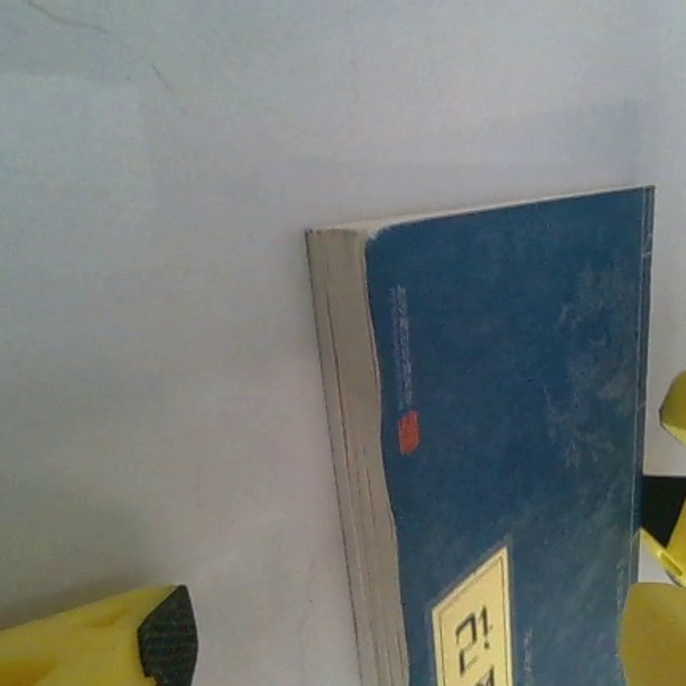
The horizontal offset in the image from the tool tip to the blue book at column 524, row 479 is 29 mm right.
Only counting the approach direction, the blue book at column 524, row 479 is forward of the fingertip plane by 57 mm.
